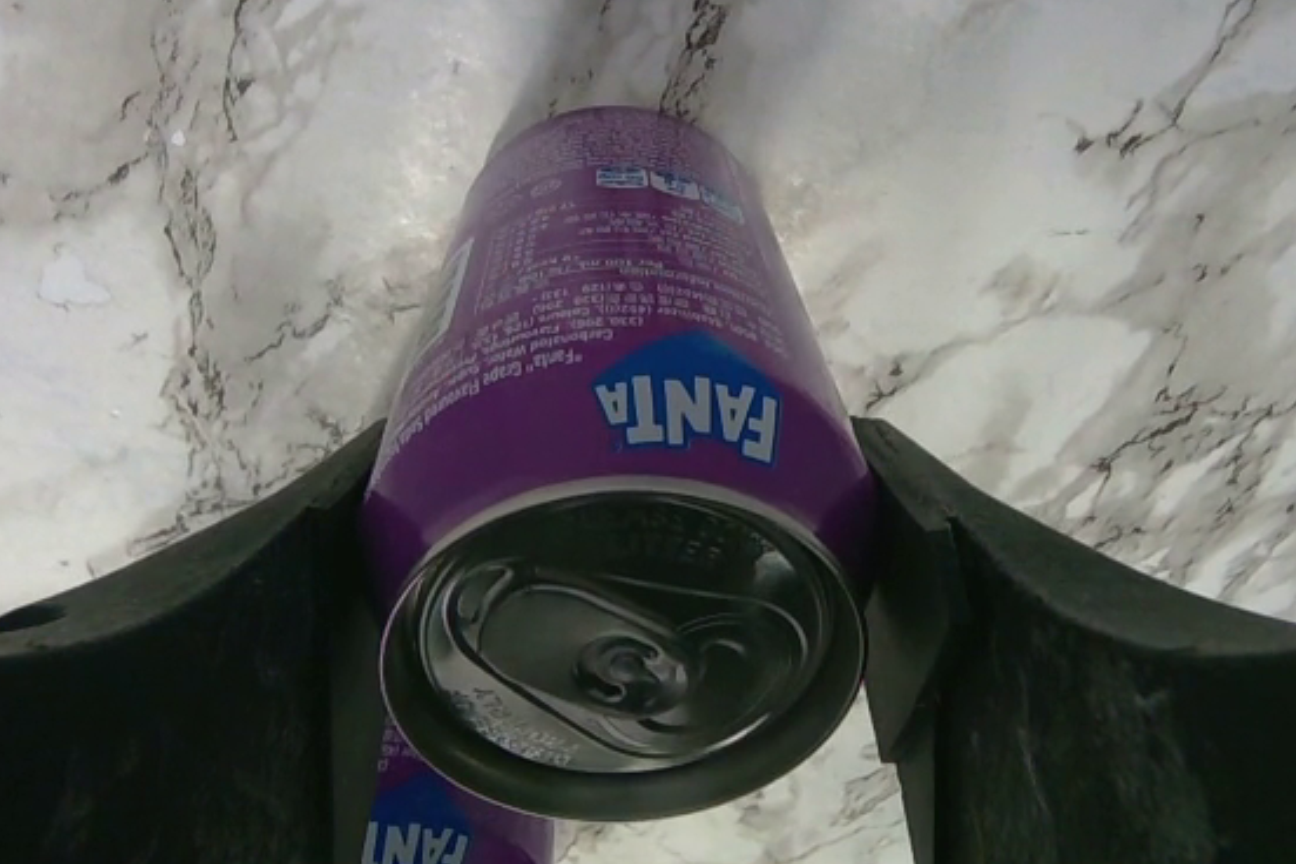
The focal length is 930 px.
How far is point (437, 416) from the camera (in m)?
0.108
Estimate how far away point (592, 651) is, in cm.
10.6
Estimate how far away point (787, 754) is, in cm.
11.7
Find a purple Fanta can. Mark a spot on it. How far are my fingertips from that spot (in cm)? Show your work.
Where the fingertips would meet: at (633, 435), depth ≈ 14.9 cm
Purple Fanta can: at (621, 498), depth ≈ 9.6 cm
Ahead = object depth - fingertip depth = 9.6 - 14.9 = -5.3 cm
Right of the fingertips ≈ 0.1 cm
Down from the fingertips ≈ 0.0 cm
Distance = √(ahead² + right² + down²) = √((-5.3)² + 0.1² + 0.0²) = 5.3 cm
